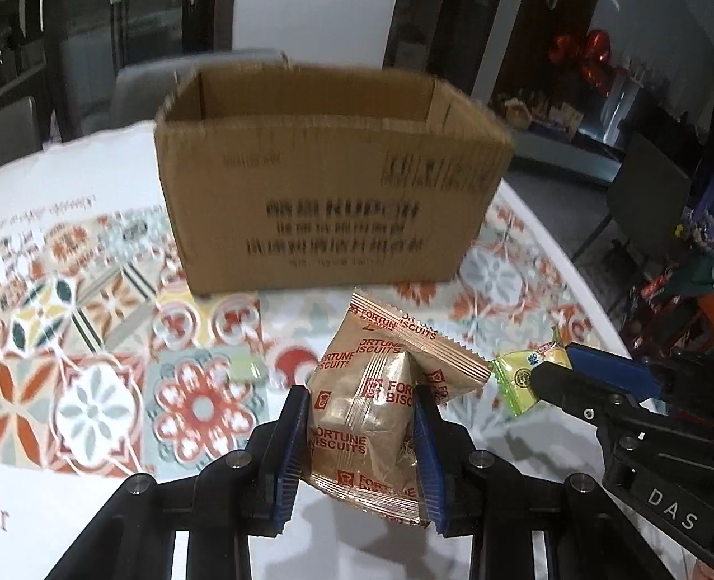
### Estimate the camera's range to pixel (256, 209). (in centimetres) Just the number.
20.8

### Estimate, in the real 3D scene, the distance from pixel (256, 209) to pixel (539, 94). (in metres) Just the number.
2.753

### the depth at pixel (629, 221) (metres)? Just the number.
1.109

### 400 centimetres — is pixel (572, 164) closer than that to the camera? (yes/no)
Yes.

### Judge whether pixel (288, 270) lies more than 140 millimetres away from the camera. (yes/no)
Yes.

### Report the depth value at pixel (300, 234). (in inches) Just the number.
9.1

